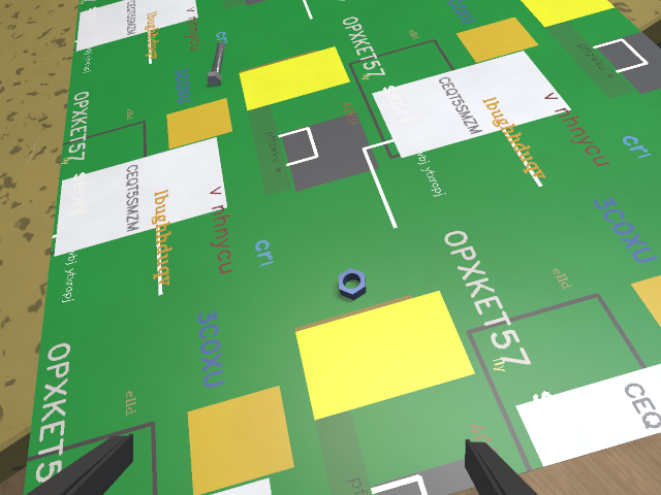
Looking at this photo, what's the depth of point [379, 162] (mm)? 284 mm.
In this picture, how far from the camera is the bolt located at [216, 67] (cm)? 34.6 cm.
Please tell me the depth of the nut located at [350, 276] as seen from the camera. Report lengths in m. 0.241 m.
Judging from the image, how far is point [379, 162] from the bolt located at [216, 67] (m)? 0.150 m.
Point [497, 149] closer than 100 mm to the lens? No.
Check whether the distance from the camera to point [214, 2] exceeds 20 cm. Yes.
